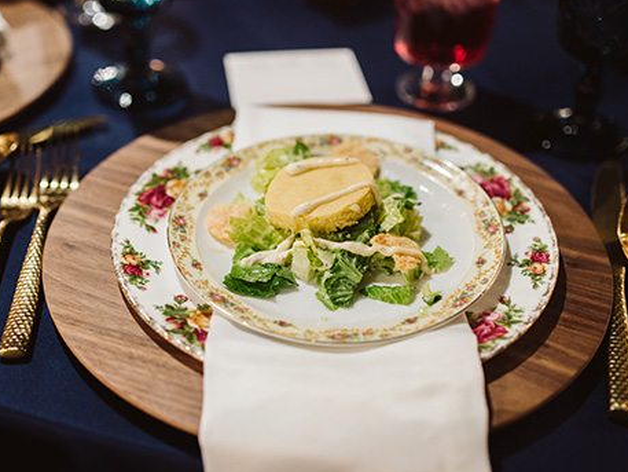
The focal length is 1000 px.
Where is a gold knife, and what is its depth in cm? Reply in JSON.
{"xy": [619, 322], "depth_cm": 56.3}
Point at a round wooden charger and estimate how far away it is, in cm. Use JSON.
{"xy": [179, 372], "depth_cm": 51.5}
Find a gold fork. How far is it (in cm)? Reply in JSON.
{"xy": [32, 267], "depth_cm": 58.2}
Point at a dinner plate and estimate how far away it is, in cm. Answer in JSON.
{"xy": [194, 313], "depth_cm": 54.1}
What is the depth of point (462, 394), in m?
0.498
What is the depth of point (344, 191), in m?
0.588
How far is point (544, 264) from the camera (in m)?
0.575
